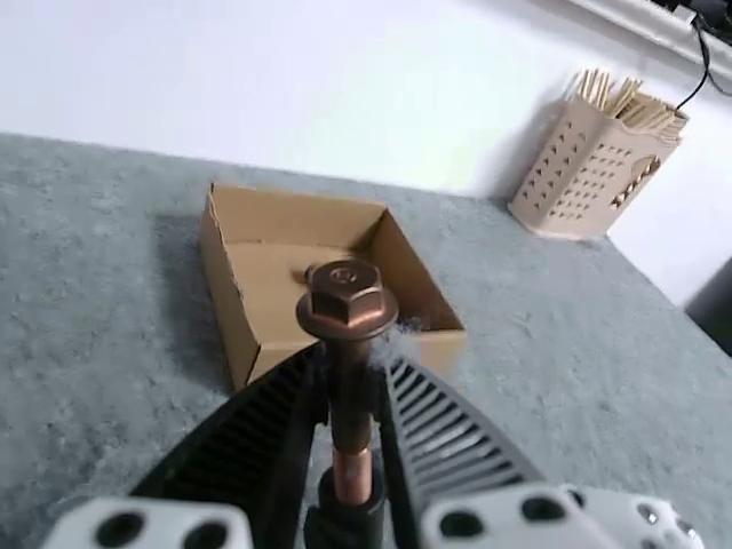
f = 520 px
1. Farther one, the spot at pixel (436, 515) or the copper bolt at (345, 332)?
The copper bolt at (345, 332).
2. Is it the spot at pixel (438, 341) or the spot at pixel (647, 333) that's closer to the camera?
The spot at pixel (438, 341).
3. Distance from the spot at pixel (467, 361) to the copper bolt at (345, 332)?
12.8 inches.
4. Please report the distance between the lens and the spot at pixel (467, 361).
16.3 inches.
